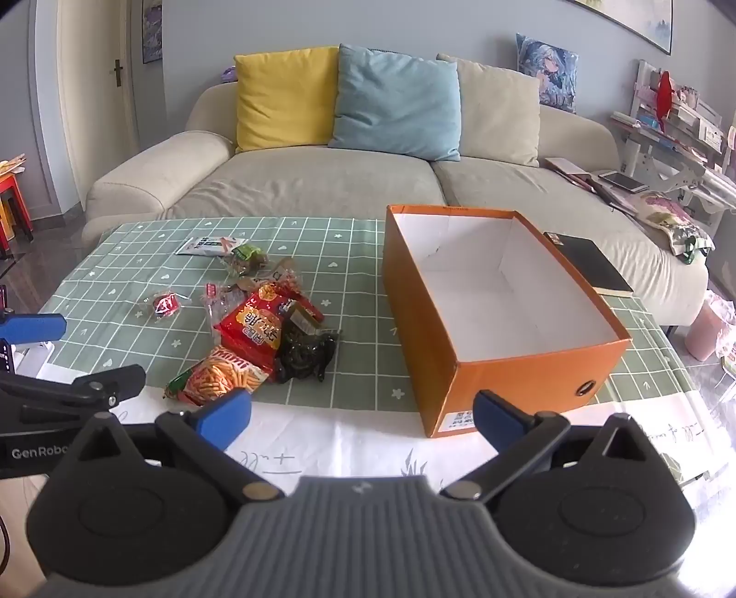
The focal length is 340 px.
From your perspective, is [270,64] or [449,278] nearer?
[449,278]

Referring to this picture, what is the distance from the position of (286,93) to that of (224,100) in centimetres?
32.2

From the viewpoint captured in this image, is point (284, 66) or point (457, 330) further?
point (284, 66)

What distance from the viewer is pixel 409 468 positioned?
0.974 feet

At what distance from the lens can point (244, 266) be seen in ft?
1.62

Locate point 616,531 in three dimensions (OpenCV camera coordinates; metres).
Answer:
(0.044, 0.038, 0.038)

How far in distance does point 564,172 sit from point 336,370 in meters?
1.18

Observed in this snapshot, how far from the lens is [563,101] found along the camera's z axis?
3.793 ft

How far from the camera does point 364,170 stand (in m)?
0.89

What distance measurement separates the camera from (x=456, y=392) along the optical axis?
0.27 m

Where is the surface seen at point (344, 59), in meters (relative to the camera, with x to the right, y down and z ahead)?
(-0.064, -0.868, 0.963)

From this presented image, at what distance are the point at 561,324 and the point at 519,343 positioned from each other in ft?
0.21

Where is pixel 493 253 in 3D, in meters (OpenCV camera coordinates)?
(0.215, -0.092, 0.535)

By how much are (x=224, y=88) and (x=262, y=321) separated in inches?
50.56

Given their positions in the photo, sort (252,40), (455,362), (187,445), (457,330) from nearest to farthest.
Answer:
1. (187,445)
2. (455,362)
3. (457,330)
4. (252,40)

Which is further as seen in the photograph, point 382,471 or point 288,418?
point 288,418

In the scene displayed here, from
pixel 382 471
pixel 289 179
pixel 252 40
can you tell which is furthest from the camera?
pixel 252 40

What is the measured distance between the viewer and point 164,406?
32.8 cm

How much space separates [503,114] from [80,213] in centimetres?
263.9

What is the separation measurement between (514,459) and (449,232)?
1.543ft

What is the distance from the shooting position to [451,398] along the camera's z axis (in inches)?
10.80

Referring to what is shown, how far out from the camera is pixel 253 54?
97.1cm

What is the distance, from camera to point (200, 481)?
2.24 inches
